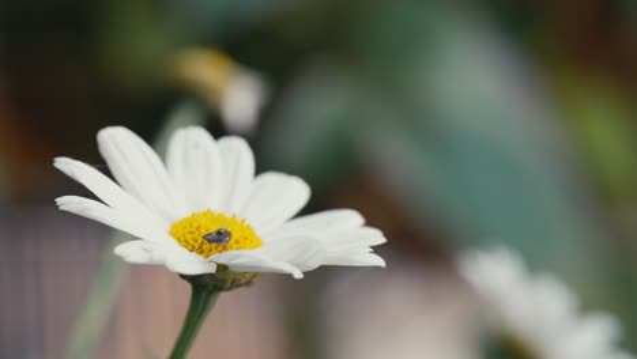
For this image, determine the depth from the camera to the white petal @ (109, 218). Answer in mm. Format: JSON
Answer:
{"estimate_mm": 201}
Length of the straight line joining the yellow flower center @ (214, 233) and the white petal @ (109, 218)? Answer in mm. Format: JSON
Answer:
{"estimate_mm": 24}
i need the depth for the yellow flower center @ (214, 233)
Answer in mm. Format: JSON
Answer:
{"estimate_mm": 221}
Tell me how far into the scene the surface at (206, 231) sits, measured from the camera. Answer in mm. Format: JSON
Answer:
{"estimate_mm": 225}
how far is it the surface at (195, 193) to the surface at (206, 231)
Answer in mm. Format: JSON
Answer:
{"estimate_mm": 11}
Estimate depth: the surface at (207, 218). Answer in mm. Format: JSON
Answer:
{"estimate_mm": 229}
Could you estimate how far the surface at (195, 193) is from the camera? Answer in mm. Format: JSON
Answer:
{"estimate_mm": 234}
